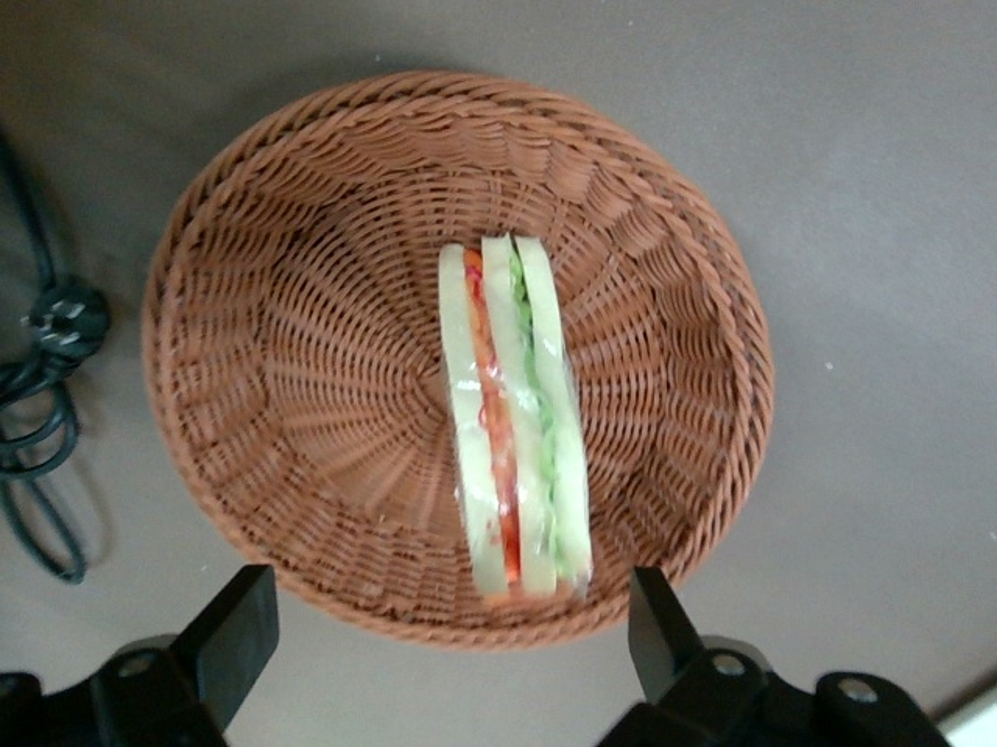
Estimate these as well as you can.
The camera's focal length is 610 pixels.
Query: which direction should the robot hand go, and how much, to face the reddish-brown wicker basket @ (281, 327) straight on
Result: Before approaching the reddish-brown wicker basket, the arm must first move 0.10 metres to the left and 0.05 metres up.
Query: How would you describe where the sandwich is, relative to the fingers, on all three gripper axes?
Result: Using the gripper's own axes, the move from the fingertips to the sandwich is 0.02 metres to the right, 0.02 metres up and 0.08 metres forward.
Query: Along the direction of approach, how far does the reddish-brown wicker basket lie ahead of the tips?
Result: For the fingertips to be even with the reddish-brown wicker basket, the arm must advance 0.16 metres.
